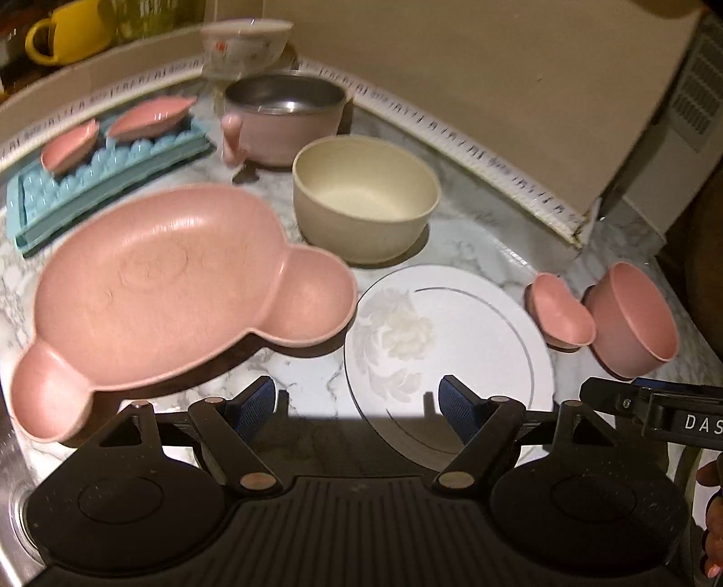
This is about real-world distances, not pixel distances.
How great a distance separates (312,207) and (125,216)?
0.510 ft

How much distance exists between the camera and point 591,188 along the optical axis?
9.10 inches

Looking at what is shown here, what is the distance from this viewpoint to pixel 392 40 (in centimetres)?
27.0

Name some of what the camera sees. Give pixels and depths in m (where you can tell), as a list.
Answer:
- blue tray (105, 189): 0.237 m
- yellow mug (68, 32)
- white plate (452, 344): 0.236 m
- bear-shaped pink plate (181, 280): 0.222 m

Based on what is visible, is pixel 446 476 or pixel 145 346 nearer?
pixel 446 476

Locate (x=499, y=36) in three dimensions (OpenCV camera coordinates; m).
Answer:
(0.119, -0.224, 0.203)

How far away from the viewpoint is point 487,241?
311mm

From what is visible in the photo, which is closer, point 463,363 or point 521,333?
point 463,363

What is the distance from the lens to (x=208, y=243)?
0.25m

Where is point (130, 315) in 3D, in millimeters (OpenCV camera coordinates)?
(-159, 11, 198)

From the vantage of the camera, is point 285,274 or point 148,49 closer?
point 285,274

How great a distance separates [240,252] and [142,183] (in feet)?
0.50

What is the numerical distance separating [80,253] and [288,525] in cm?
26.3

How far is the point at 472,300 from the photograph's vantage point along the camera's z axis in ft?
0.85

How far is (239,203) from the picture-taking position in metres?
0.24

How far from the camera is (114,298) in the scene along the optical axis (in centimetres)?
20.2

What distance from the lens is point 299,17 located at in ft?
1.02

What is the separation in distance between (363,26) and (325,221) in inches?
9.81
